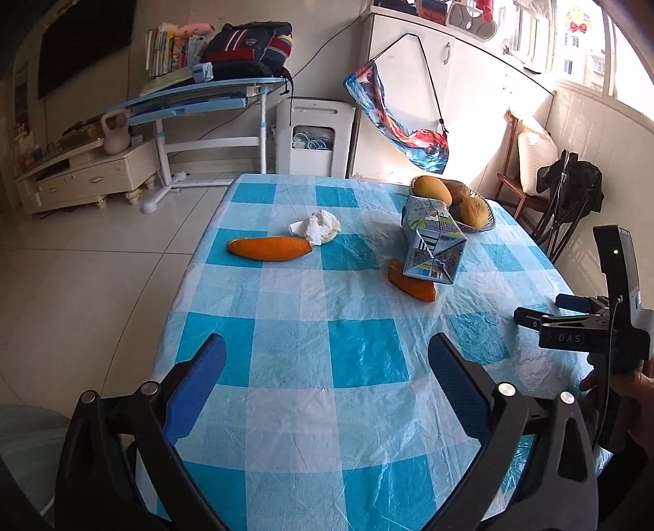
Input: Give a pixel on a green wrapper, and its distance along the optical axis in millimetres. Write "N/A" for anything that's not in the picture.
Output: N/A
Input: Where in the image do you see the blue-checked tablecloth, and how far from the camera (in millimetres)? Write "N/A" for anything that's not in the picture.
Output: column 311, row 327, 185 mm
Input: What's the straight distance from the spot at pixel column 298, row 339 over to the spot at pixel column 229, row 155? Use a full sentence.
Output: The estimated distance from the spot at pixel column 229, row 155 to the spot at pixel column 298, row 339 is 1436 mm.
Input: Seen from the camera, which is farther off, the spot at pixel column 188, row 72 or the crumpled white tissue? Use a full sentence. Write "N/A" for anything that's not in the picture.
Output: In terms of distance to the camera, between the spot at pixel column 188, row 72 and the crumpled white tissue the larger belongs to the spot at pixel column 188, row 72.
